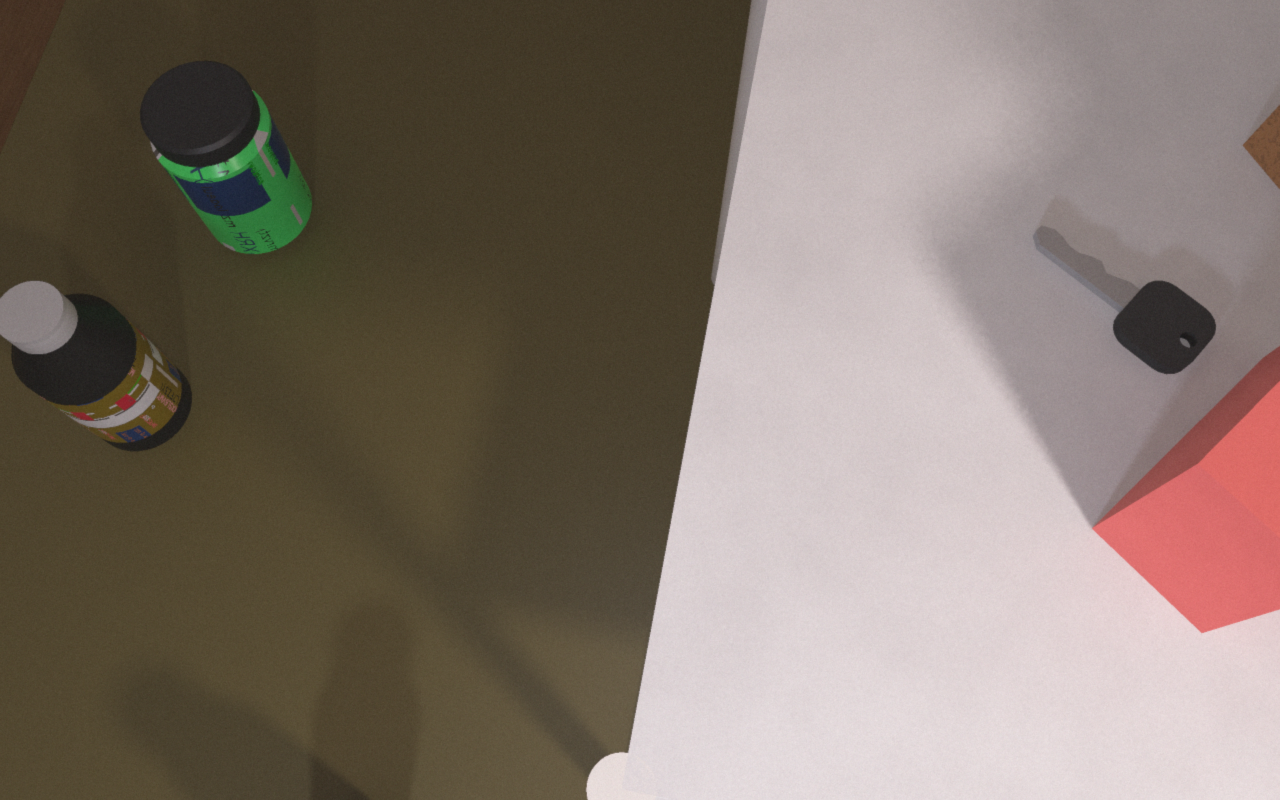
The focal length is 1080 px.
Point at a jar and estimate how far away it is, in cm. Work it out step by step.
Location: (226, 156)
Opposite edges: (167, 71), (291, 240)
Size in pixels = sqrt((291 - 167)**2 + (240 - 71)**2) = 210 px
Physical size ~ 10.9 cm
Depth = focal length * physical size / size in pixels = 1080 * 10.9 / 210 = 56.1 cm
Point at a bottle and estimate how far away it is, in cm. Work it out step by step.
Location: (94, 366)
Opposite edges: (58, 408), (123, 317)
Size in pixels = sqrt((123 - 58)**2 + (408 - 317)**2) = 112 px
Physical size ~ 5.2 cm
Depth = focal length * physical size / size in pixels = 1080 * 5.2 / 112 = 50.1 cm
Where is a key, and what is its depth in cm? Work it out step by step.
Location: (1139, 310)
Opposite edges: (1036, 231), (1199, 353)
Size in pixels = sqrt((1199 - 1036)**2 + (353 - 231)**2) = 204 px
Physical size ~ 4.7 cm
Depth = focal length * physical size / size in pixels = 1080 * 4.7 / 204 = 24.9 cm
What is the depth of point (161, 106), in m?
0.532
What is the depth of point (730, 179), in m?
0.512
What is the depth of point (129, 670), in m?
0.538
